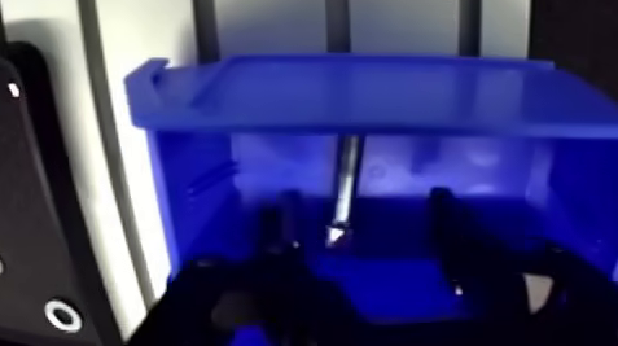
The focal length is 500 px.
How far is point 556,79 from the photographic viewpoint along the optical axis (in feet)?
0.534

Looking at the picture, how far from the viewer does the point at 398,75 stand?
0.160m

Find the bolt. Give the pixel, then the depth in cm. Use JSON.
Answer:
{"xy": [345, 180], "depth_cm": 19.8}

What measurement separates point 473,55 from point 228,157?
106mm

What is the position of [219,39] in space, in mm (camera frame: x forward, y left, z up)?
(183, 34, 51)

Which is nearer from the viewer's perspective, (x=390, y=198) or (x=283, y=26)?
(x=283, y=26)

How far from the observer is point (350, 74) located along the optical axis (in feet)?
0.532

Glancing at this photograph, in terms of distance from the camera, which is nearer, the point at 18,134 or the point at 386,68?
the point at 386,68

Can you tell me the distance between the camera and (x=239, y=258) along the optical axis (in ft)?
0.698

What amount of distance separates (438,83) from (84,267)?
0.187 meters

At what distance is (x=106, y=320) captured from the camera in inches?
9.77

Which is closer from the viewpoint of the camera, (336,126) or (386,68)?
(336,126)

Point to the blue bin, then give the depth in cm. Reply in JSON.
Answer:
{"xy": [380, 96], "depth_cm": 13.8}

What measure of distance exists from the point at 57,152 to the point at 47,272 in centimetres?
7.9

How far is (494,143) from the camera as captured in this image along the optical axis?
0.194 meters

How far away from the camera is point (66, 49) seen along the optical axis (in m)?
0.188

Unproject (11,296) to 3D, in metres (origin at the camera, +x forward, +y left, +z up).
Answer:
(0.252, 0.176, -0.075)

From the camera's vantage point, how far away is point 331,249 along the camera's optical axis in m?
0.216
